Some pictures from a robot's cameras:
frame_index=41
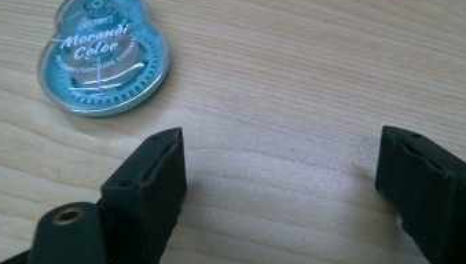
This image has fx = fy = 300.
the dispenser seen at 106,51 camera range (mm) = 120
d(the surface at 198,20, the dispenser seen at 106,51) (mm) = 51
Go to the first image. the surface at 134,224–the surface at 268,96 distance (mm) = 79
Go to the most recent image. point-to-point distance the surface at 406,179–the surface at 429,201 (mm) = 9
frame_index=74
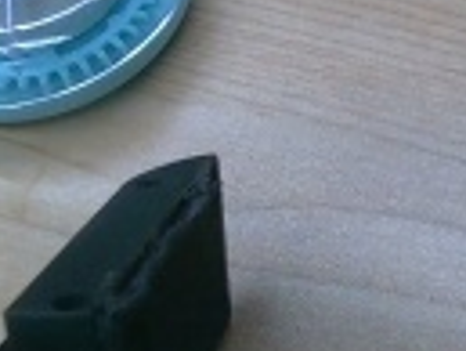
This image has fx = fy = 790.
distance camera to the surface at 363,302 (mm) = 107
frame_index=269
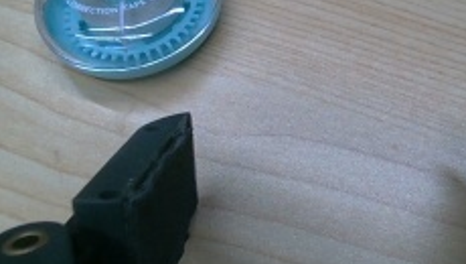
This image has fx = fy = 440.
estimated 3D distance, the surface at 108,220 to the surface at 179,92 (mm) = 67
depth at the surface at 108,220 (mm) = 63
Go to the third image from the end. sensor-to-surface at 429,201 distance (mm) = 67
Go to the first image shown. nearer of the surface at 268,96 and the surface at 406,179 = surface at 406,179
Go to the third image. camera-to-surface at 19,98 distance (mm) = 131
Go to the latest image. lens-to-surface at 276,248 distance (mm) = 102
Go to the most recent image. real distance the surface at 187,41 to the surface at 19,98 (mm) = 50
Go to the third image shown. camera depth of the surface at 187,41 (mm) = 122
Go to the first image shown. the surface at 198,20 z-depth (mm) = 151
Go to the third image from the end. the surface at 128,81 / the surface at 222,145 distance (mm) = 46
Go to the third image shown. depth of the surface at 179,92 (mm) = 125
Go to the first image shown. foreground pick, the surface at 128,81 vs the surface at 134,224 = surface at 134,224
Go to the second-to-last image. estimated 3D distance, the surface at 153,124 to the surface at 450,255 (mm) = 50
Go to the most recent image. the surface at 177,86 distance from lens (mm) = 126
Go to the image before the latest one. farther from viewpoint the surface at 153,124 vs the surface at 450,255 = surface at 153,124
